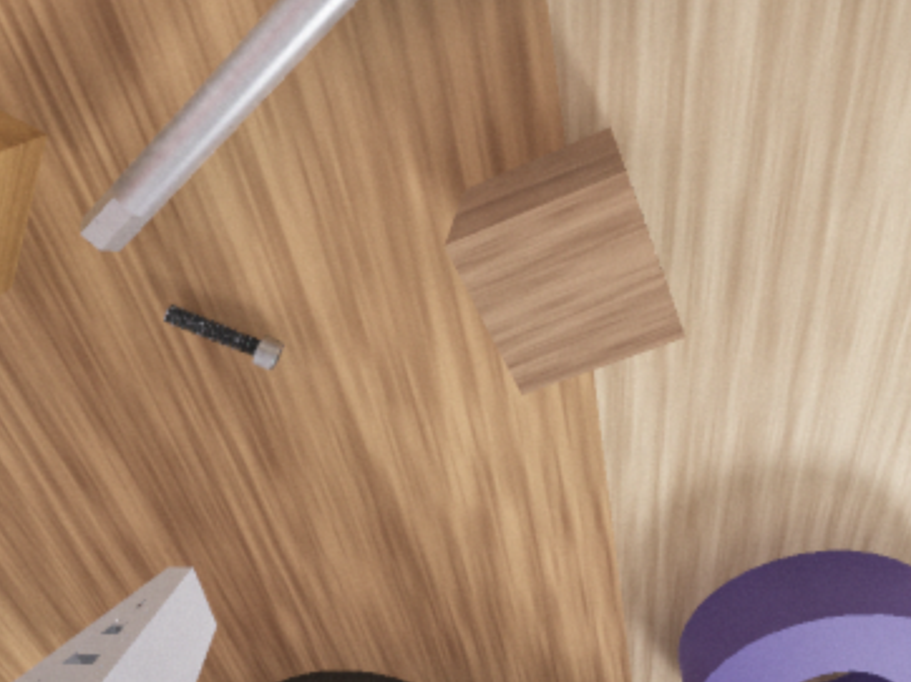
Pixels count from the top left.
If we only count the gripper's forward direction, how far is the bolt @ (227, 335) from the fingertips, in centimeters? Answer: around 4.5 centimeters
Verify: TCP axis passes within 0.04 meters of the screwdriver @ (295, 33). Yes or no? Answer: no
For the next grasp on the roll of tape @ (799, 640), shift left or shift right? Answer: right
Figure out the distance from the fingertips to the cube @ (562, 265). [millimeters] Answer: around 48 millimeters
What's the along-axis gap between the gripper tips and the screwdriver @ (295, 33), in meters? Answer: around 0.035 meters
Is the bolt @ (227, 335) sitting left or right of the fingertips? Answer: left
